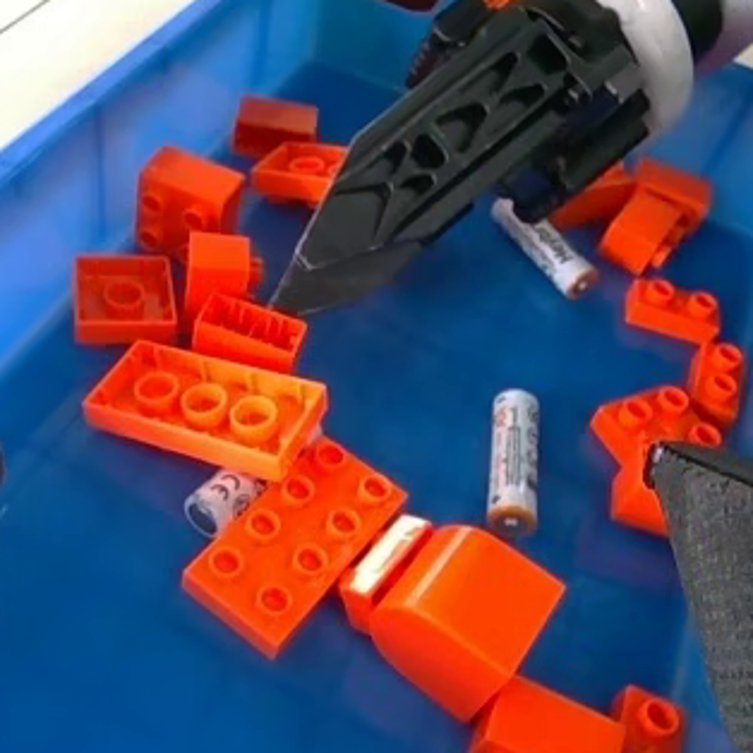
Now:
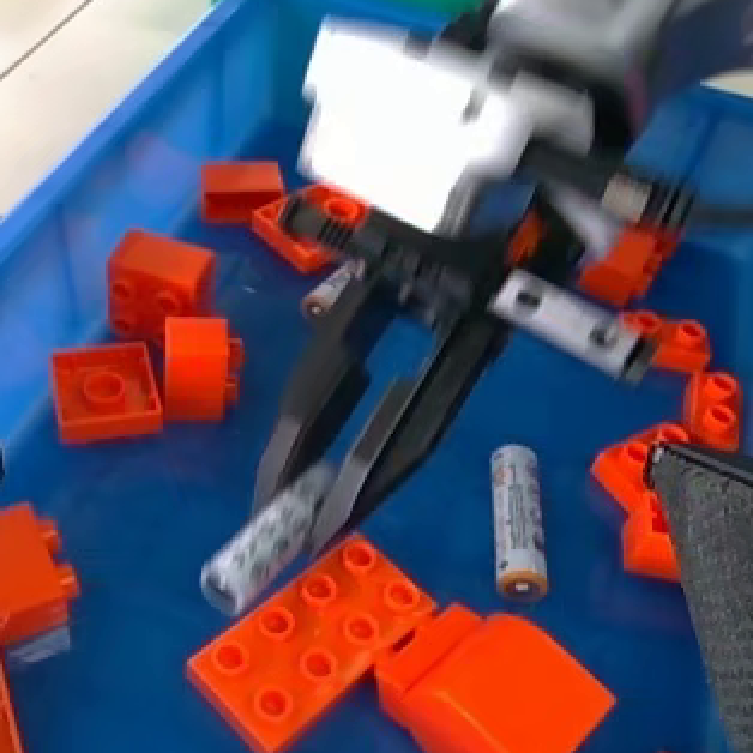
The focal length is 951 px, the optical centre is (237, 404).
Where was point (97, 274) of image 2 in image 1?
[129, 184]
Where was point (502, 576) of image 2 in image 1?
[493, 509]
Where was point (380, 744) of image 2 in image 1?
[357, 650]
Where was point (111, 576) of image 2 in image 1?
[115, 470]
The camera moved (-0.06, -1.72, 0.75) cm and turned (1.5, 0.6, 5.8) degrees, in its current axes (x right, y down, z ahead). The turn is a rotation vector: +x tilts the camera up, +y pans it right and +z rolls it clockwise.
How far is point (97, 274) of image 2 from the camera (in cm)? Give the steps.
Same point in image 1: (129, 184)
Lens distortion: small
Without the rotation = (129, 184) rotated by (-1.5, -0.6, -5.8) degrees = (99, 222)
Shift in y = 222 - 274 = -52 px
Pixels from centre = 222 - 404 = -182 px
Depth = (focal length · move down - pixels from centre · move ahead) / shift = (951 · (-1.72) - (-182) · 0.75) / (-52) = (-1635.72 - (-136.5)) / (-52) = -1499.22 / (-52) = 28.8 cm
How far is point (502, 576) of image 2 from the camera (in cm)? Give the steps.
Same point in image 1: (493, 509)
Lens distortion: small
Without the rotation = (493, 509) rotated by (-1.5, -0.6, -5.8) degrees = (494, 508)
Shift in y = 508 - 576 = -68 px
Pixels from centre = 508 - 404 = 104 px
Depth = (focal length · move down - pixels from centre · move ahead) / shift = (951 · (-1.72) - 104 · 0.75) / (-68) = (-1635.72 - 78) / (-68) = -1713.72 / (-68) = 25.2 cm
